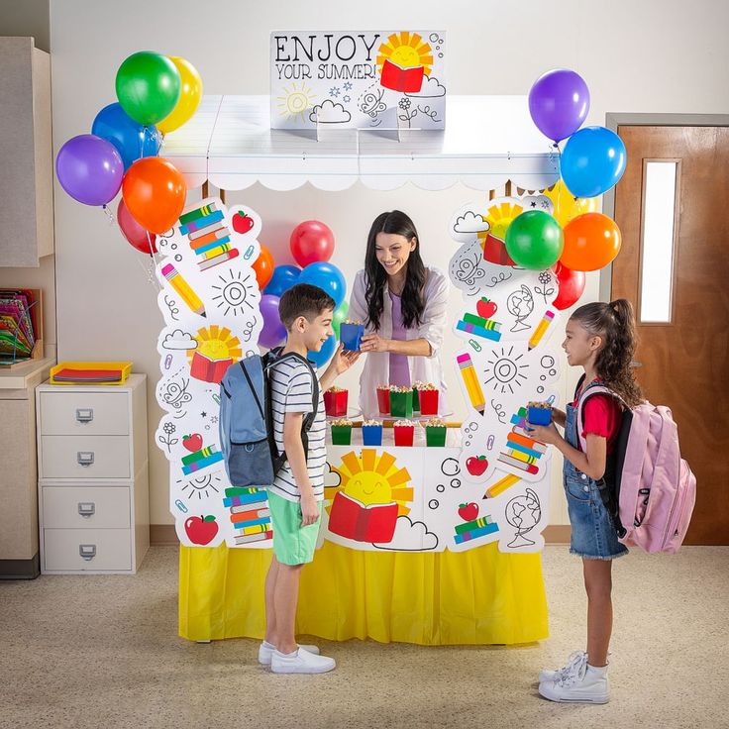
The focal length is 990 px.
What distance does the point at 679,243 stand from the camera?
186 inches

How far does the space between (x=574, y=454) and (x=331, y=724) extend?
114 centimetres

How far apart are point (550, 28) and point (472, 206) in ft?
4.92

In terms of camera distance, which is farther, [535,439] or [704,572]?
[704,572]

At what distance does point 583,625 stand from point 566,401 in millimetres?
1209

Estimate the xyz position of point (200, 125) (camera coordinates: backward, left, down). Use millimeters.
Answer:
(-3635, 600, -876)

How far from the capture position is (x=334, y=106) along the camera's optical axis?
3.57 metres

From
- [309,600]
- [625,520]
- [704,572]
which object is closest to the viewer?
[625,520]

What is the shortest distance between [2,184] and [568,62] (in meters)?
2.57

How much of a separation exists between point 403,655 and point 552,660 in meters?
0.54

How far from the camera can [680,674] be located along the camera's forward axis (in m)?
3.50

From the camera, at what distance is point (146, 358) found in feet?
15.4

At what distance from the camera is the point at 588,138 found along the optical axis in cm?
322

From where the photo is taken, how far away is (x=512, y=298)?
348 cm

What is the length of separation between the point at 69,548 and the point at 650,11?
11.7 ft

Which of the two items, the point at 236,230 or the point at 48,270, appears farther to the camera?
the point at 48,270

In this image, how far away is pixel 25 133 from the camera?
423 centimetres

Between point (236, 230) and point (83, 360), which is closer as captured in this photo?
point (236, 230)

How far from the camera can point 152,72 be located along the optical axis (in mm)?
3148

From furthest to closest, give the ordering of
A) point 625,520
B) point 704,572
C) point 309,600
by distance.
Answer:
point 704,572 → point 309,600 → point 625,520

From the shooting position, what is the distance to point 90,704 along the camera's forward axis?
3250mm

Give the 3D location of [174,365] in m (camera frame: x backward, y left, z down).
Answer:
(-3.53, 0.68, 0.01)

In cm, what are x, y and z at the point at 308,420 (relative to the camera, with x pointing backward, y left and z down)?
(-325, 18, 18)
